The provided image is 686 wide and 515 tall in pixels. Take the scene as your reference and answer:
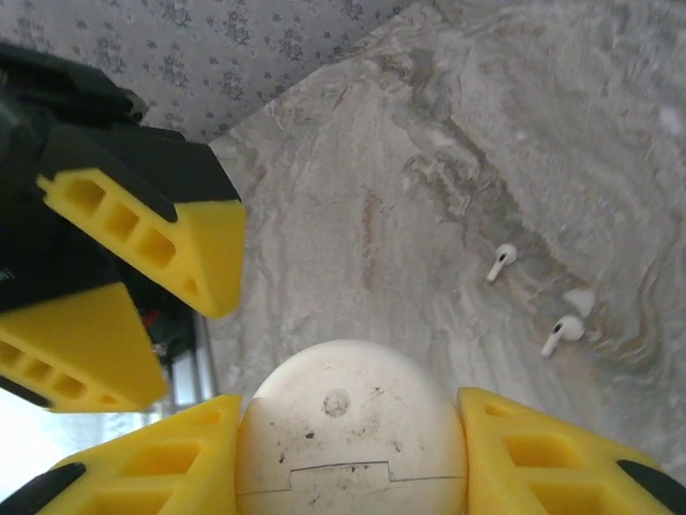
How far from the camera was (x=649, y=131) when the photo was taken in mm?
340

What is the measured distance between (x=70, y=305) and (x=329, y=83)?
53.5cm

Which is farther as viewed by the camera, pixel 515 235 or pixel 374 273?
pixel 374 273

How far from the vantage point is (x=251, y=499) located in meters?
0.071

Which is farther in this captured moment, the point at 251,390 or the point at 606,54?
the point at 606,54

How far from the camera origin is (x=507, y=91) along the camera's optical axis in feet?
1.435

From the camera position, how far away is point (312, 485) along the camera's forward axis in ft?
0.246

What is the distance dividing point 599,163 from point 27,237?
38.5 centimetres

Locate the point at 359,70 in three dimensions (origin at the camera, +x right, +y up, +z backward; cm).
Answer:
(2.1, 26.6, -59.1)

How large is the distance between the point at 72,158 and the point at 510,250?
0.292m

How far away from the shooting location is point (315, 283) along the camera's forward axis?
1.328 ft

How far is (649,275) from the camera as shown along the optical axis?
280 millimetres

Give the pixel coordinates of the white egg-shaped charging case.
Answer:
(348, 429)

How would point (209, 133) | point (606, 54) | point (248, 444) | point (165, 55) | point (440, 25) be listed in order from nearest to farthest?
point (248, 444) → point (606, 54) → point (440, 25) → point (165, 55) → point (209, 133)

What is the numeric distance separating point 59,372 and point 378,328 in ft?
0.787

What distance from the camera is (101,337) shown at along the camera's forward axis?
0.156 m

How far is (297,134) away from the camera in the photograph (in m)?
0.567

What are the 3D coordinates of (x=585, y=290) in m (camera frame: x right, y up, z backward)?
(0.170, -0.023, -0.292)
